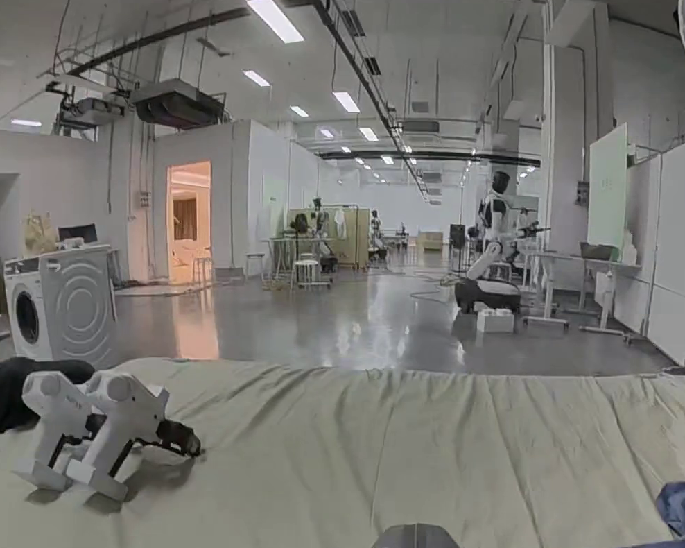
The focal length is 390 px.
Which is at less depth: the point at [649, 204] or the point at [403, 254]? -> point at [649, 204]
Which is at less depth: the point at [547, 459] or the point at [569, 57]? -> point at [547, 459]
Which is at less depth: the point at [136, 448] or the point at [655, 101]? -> point at [136, 448]
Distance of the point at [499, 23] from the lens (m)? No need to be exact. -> 5.4
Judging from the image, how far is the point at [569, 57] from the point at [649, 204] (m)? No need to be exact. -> 3.5
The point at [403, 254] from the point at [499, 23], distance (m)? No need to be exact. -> 4.3
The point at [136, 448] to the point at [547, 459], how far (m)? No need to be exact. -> 0.7
